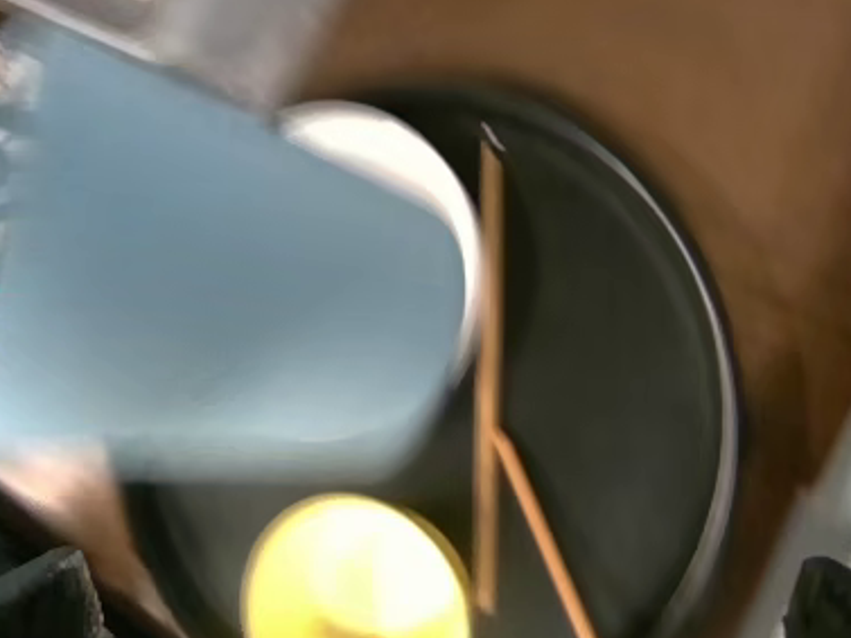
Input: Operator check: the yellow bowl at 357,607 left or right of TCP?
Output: left
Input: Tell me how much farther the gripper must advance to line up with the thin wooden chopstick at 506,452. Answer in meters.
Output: around 0.246m
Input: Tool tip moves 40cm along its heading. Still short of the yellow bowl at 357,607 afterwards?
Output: no
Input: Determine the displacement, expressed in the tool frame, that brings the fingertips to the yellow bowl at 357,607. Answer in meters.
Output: 0.046m to the left / 0.241m down / 0.232m forward
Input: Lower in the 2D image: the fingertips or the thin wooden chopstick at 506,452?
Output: the fingertips
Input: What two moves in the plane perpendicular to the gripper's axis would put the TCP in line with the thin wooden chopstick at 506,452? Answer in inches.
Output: 1.3in to the right / 5.8in down
